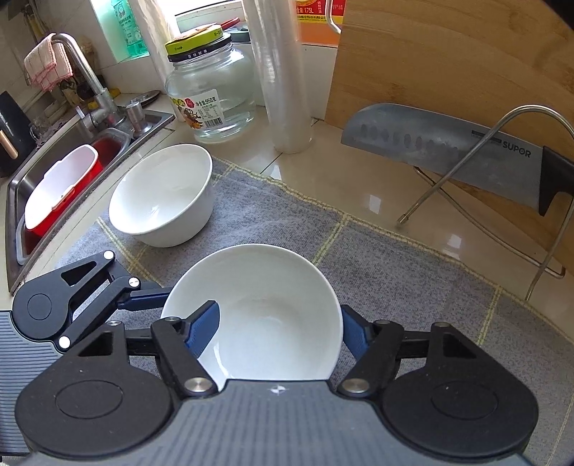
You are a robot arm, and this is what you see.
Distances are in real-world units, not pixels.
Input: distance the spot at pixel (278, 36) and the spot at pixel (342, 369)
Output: about 0.267 m
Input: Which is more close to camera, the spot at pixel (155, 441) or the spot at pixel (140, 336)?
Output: the spot at pixel (155, 441)
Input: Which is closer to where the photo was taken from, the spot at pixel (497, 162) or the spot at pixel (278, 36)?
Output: the spot at pixel (497, 162)
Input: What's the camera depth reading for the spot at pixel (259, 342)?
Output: about 0.150 m
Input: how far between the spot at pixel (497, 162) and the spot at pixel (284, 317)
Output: about 0.177 m
